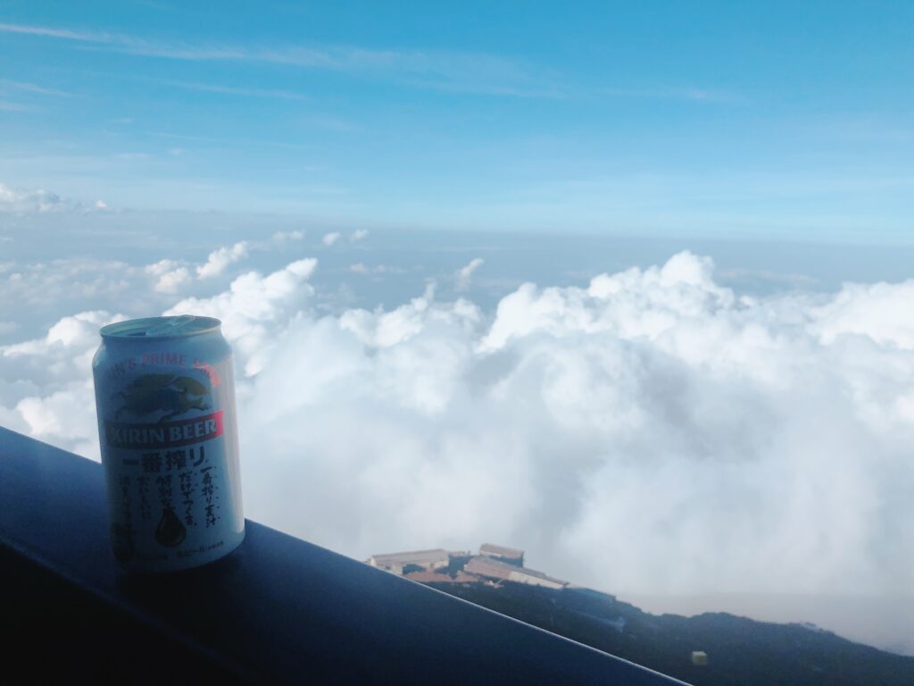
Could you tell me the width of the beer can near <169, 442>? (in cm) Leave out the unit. 6.3
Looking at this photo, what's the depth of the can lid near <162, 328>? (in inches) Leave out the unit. 13.5
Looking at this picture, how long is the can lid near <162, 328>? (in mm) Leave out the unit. 59
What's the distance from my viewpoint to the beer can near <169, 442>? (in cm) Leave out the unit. 31.4
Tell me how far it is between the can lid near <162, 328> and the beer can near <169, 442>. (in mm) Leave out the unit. 61
